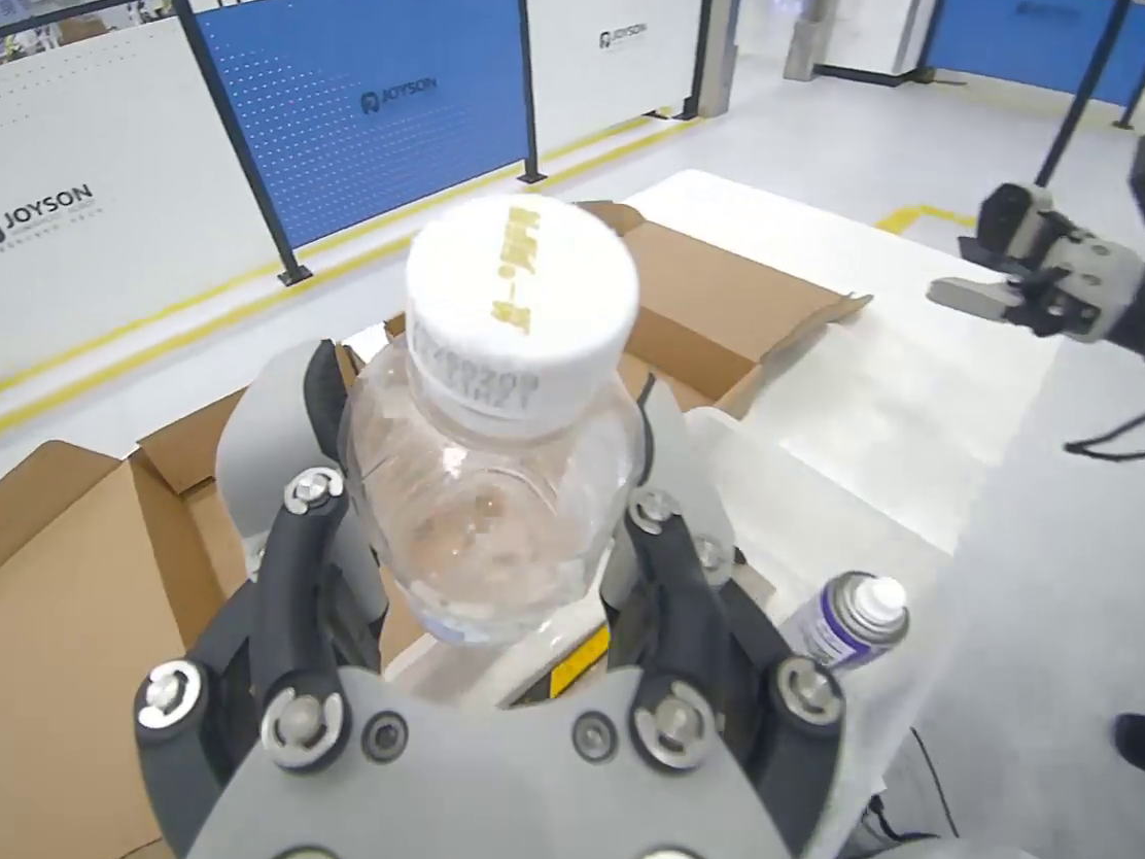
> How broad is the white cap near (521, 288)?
3.5 cm
